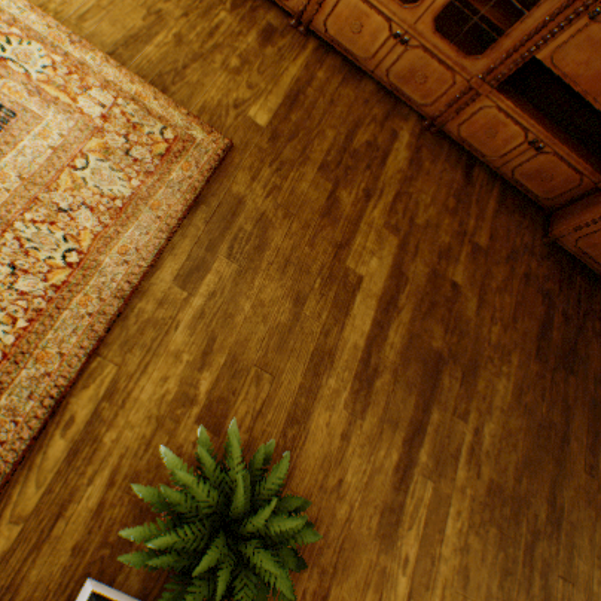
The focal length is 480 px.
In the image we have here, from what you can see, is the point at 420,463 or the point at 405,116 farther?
the point at 405,116

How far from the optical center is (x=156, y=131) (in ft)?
9.20

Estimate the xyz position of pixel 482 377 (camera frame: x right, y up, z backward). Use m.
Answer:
(1.29, -0.53, -3.51)

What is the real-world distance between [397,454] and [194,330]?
145cm

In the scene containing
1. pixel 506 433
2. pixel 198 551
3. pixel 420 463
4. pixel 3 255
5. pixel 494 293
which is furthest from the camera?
pixel 494 293

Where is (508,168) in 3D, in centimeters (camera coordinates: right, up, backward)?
(178, 115, -407)

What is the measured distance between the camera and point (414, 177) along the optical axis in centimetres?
376

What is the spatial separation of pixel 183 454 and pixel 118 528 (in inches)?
16.4

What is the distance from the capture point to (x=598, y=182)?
3.87 metres

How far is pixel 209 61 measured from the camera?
10.4ft

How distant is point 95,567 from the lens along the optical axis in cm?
218

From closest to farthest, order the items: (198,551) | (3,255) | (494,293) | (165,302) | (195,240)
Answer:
(198,551)
(3,255)
(165,302)
(195,240)
(494,293)

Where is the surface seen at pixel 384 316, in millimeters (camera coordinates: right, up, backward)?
(559, -90, -3258)

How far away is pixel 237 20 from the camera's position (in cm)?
338

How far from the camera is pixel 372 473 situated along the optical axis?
2.91 m

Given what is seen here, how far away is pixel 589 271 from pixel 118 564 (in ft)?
14.3

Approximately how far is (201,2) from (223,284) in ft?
7.09

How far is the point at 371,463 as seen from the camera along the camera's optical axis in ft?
9.60

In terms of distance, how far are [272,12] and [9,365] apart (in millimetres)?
3134

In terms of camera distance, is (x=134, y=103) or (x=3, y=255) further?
(x=134, y=103)

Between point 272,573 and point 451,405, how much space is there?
1811 mm

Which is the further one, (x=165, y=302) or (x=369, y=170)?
(x=369, y=170)

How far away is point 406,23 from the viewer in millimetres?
3303
